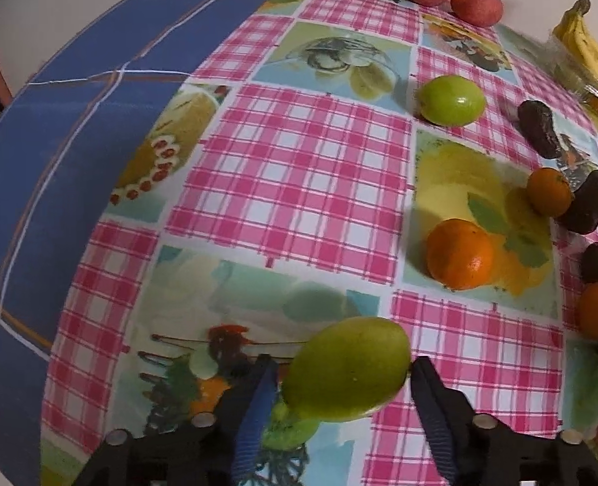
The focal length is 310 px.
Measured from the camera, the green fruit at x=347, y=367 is 9.7 cm away.
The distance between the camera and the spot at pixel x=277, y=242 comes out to 14.9 cm.
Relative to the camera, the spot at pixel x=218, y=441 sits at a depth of 6.5 cm.
